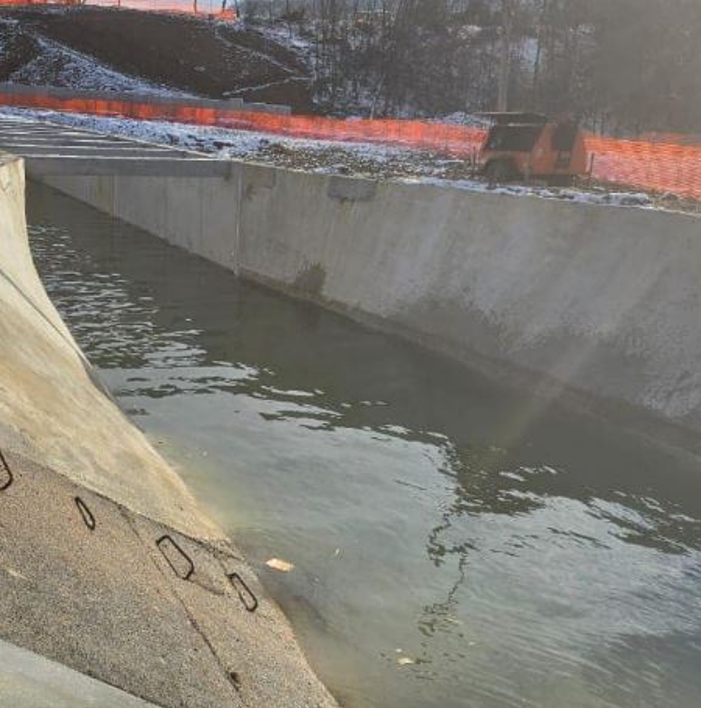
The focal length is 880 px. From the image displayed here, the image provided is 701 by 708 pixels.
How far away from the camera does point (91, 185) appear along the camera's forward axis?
29391mm

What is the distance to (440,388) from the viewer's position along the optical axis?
1265 cm

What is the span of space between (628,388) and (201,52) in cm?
6627

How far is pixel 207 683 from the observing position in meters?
4.30

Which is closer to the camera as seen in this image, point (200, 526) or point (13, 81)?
point (200, 526)

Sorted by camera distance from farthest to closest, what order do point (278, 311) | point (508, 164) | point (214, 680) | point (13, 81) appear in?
point (13, 81) → point (508, 164) → point (278, 311) → point (214, 680)

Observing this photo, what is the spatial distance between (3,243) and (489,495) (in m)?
7.61

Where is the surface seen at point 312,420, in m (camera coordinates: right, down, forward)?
(-0.49, 0.85, 11.11)

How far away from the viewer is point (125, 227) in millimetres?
25859

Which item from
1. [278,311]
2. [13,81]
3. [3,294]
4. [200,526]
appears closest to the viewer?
[200,526]

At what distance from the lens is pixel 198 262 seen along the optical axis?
21378 millimetres

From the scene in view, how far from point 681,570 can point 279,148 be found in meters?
26.9

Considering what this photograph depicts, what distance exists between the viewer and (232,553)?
22.6ft

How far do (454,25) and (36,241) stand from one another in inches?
2532

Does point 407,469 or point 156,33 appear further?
point 156,33

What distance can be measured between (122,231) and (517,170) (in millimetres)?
11374

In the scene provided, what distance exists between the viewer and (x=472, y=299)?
14124 millimetres

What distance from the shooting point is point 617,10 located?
49.9 meters

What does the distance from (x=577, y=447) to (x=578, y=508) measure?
5.70 ft

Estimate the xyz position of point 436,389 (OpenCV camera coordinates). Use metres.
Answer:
(1.22, 0.51, 12.58)

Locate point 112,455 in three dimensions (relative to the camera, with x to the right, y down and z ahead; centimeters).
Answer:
(-200, 85, 729)

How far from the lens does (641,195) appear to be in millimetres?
19663

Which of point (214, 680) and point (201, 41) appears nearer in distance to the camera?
point (214, 680)
